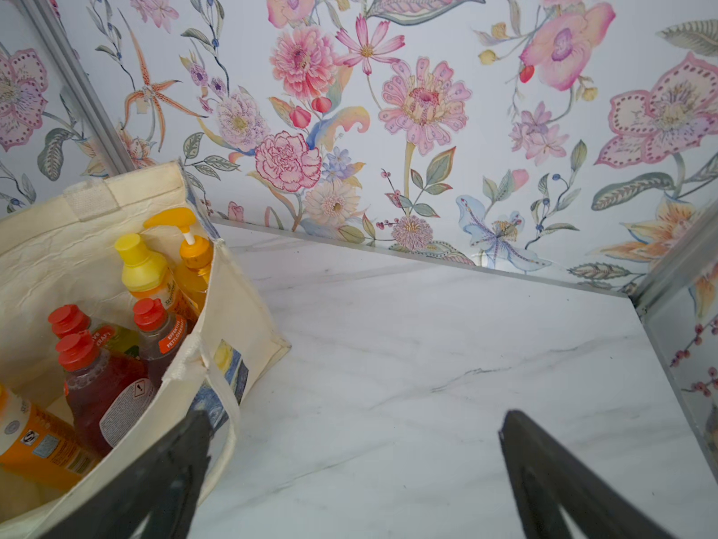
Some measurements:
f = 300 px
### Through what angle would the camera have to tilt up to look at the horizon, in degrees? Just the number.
46

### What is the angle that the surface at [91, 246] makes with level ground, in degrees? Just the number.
84

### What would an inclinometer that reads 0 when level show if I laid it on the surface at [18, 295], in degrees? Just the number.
82

